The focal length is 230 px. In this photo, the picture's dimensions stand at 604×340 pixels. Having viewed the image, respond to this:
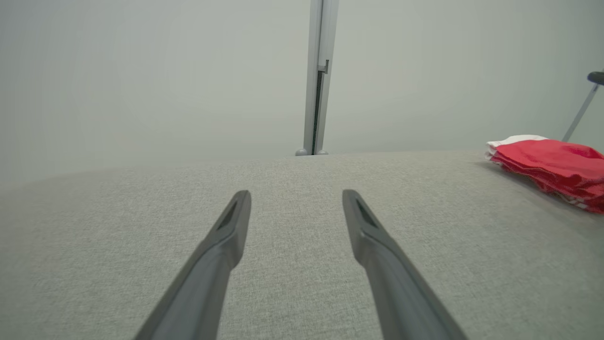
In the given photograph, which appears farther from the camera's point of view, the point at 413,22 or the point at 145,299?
the point at 413,22

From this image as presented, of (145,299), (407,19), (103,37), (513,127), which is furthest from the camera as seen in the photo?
(513,127)

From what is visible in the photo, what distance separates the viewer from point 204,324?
5.8 centimetres

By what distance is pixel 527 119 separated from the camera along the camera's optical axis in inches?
31.93

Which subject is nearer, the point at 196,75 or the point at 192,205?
the point at 192,205

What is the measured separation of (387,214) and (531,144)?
12.52 inches

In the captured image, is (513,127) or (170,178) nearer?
(170,178)

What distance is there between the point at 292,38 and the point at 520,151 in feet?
1.775

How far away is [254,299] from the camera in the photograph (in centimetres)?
17.7

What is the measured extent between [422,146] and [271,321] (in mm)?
816

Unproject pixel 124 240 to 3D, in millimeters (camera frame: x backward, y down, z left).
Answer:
(-223, 59, 175)

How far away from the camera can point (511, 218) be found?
270mm

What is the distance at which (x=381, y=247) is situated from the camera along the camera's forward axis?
0.073m

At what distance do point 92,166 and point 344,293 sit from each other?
2.692ft

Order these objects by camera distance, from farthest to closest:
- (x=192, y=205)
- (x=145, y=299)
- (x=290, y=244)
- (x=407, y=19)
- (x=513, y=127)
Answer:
(x=513, y=127)
(x=407, y=19)
(x=192, y=205)
(x=290, y=244)
(x=145, y=299)

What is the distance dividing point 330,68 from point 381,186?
44.3 cm

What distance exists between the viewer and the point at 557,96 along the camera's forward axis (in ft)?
2.551

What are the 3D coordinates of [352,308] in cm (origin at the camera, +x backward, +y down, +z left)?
(-17.4, 9.7, -3.8)

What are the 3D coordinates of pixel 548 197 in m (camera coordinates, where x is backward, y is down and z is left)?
(-0.318, 0.024, -0.356)

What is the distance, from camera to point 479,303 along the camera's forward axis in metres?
0.180

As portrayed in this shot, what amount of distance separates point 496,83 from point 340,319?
3.011 feet

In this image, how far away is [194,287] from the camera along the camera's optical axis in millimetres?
61

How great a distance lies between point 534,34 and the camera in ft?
2.141
